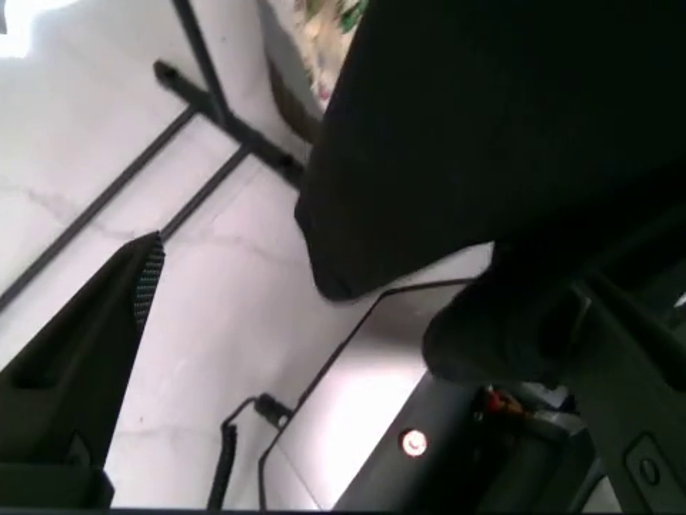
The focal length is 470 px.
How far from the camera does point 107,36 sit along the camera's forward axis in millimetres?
958

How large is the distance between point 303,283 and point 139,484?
418 mm

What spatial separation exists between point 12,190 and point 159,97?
0.34 m

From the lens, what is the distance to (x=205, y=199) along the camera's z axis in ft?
2.79

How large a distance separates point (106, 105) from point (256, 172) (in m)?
0.36

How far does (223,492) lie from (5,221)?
651mm

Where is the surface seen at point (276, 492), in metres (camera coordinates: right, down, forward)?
(-0.073, 0.254, 0.493)

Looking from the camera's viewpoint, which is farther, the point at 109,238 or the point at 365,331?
the point at 109,238

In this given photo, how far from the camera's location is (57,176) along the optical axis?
2.819 feet

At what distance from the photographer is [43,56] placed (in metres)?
0.94

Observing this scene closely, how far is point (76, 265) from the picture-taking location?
0.81 m

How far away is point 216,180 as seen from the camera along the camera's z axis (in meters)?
0.86

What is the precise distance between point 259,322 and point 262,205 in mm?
218

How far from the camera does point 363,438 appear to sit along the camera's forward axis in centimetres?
50.3

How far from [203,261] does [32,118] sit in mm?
488

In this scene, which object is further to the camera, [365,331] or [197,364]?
[197,364]

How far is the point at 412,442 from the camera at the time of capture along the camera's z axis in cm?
50.0

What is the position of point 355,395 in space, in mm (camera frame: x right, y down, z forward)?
(11, 153, 515)

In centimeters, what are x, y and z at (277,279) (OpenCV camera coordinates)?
(-11.8, 4.0, 81.8)

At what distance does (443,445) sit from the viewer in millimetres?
506
